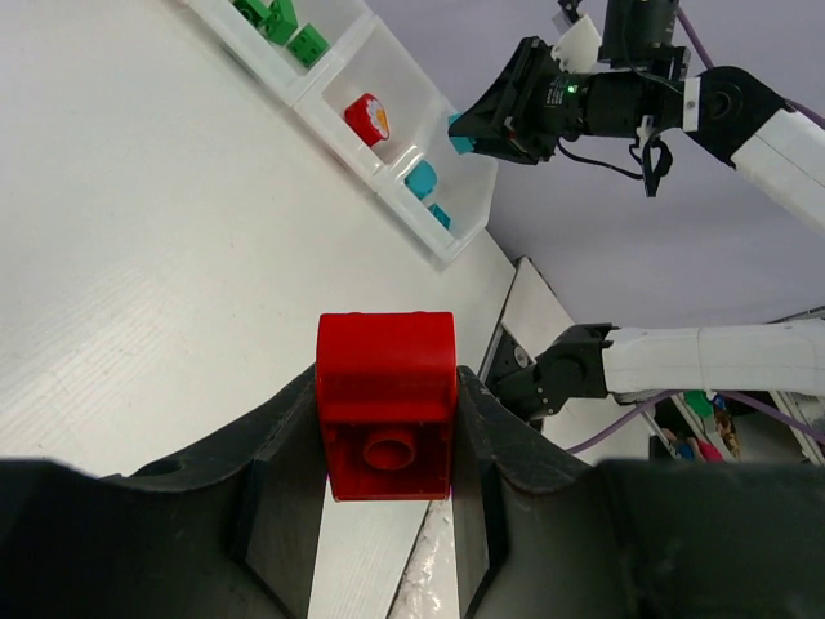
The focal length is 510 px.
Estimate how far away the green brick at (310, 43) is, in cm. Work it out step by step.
Physical size ≈ 3.5 cm
Opposite edges: (296, 58), (319, 35)
Size in pixels = sqrt((319 - 296)^2 + (58 - 35)^2) = 33 px
Depth = focal length * physical size / size in pixels = 510 * 3.5 / 33 = 54.1 cm
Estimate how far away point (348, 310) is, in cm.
48.1
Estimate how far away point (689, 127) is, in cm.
39.9
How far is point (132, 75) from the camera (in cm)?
40.0
